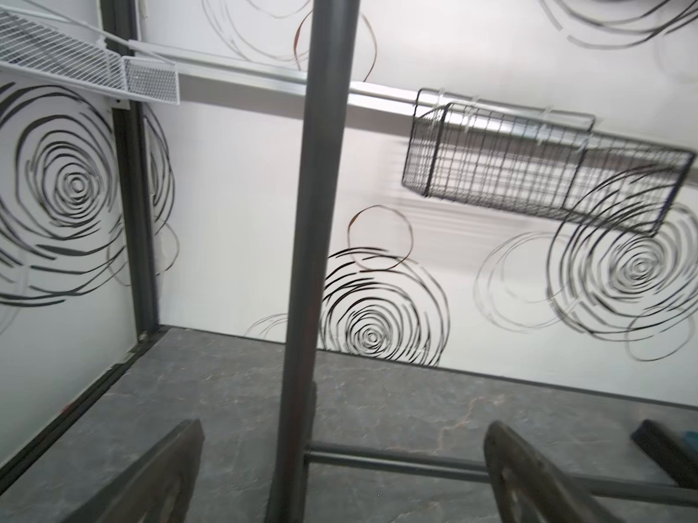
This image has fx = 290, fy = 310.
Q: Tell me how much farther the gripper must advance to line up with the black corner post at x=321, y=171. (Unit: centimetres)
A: Estimated 9.8 cm.
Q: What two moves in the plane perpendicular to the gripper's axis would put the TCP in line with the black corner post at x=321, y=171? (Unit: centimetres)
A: The gripper should go 1.2 cm left and 5.9 cm up.
